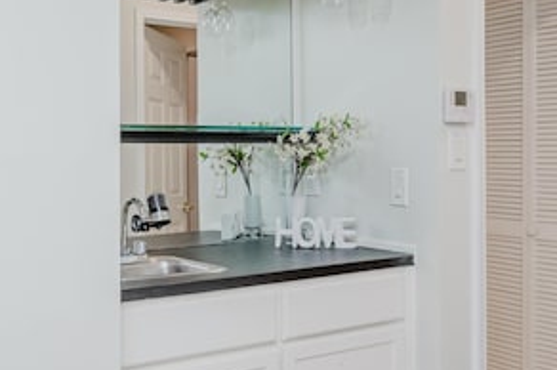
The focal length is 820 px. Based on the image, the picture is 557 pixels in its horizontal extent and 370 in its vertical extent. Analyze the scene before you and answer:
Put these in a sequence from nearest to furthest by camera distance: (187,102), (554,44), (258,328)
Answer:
(258,328)
(187,102)
(554,44)

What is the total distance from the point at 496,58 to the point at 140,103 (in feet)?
6.03

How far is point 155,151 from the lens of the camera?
2.96m

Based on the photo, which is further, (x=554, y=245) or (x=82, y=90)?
(x=554, y=245)

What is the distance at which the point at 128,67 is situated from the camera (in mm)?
2779

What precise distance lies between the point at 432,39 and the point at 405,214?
0.59 m

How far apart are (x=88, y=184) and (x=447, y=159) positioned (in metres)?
1.26

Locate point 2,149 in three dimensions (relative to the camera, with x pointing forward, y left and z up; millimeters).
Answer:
(1927, 648, 82)

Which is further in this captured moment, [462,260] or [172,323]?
[462,260]

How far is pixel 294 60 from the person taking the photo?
10.6 feet

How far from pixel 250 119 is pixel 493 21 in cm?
142

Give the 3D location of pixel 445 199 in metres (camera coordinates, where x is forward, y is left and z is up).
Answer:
(2.74, -0.55, -0.05)

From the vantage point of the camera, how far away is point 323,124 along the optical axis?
3.02m

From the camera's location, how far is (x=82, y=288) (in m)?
2.04

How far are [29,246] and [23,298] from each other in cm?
12

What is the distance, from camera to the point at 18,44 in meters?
1.95

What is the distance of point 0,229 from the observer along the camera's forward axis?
1.92 meters

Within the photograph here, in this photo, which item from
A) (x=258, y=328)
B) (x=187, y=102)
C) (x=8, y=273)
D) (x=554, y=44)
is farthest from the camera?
(x=554, y=44)

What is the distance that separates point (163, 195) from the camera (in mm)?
2903

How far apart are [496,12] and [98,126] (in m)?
2.41

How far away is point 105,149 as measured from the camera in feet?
6.83

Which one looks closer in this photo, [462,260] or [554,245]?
[462,260]

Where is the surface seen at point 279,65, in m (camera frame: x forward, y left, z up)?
(3.22, 0.00, 0.46)
